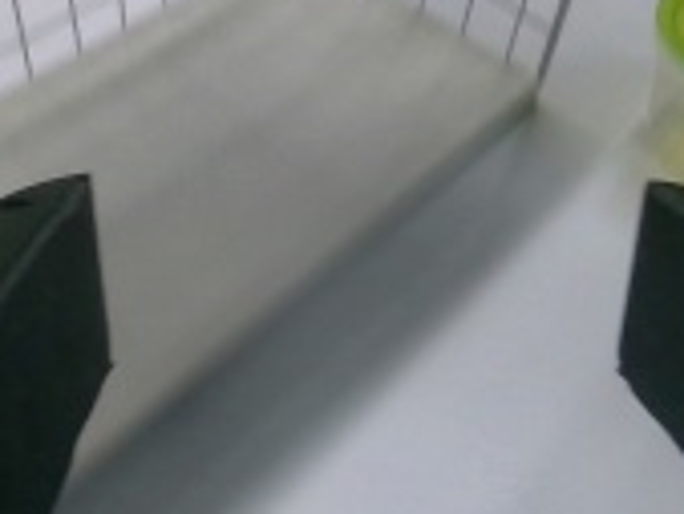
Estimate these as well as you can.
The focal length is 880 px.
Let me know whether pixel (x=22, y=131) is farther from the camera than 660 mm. nope
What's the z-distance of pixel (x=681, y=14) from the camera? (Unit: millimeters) 363
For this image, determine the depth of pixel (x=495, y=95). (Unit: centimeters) 38.8
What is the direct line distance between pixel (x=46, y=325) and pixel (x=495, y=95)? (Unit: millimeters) 325
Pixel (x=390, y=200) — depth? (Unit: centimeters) 34.2
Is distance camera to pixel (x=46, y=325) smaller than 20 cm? yep
